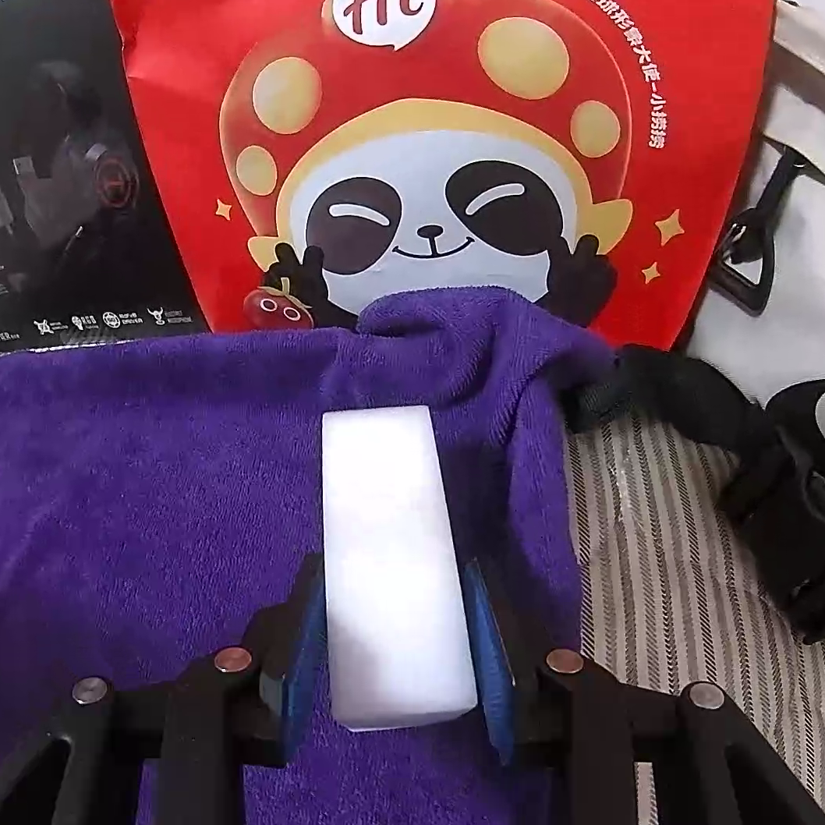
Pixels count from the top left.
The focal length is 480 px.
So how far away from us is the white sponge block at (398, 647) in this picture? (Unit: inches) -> Approx. 4 inches
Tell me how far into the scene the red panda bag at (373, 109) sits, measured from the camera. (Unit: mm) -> Approx. 130 millimeters
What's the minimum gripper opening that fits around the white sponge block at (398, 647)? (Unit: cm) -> Approx. 3 centimeters
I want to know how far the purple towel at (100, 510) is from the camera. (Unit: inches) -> Approx. 7 inches
